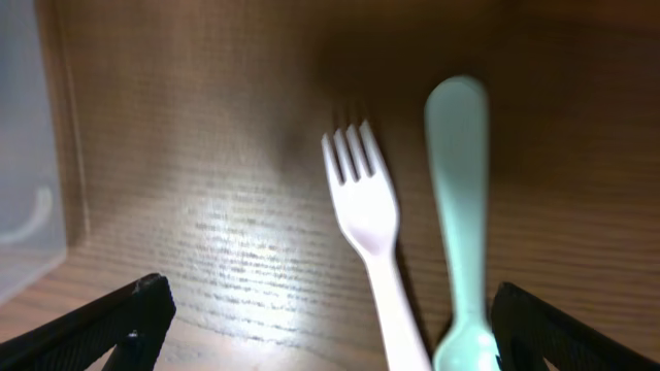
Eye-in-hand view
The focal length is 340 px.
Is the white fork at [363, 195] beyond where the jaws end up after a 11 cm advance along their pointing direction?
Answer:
Nope.
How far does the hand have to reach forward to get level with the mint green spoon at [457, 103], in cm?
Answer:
~6.2 cm.
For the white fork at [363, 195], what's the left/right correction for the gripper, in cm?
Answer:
Right: 1.5 cm.
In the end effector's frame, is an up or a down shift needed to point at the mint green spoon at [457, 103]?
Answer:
Up.
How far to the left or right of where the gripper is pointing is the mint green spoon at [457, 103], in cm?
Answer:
Right: 5.1 cm.
